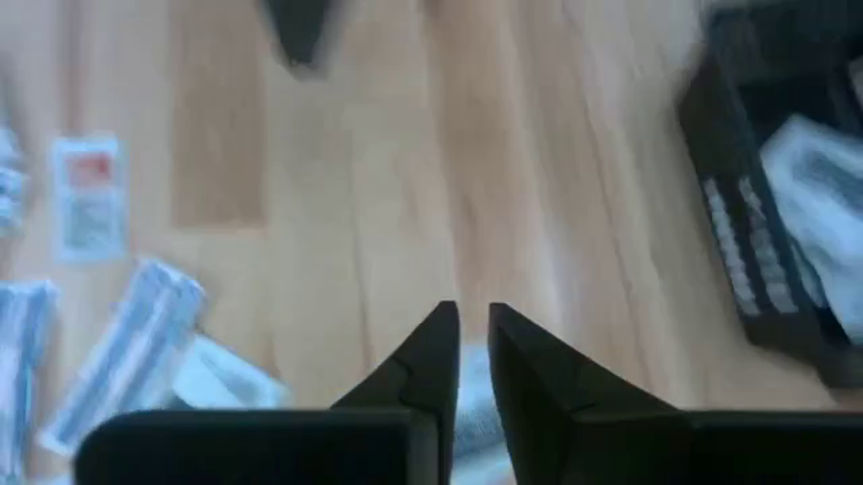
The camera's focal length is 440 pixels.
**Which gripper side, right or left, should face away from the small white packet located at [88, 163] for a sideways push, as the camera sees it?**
right

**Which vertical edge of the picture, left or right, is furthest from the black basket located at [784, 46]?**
left

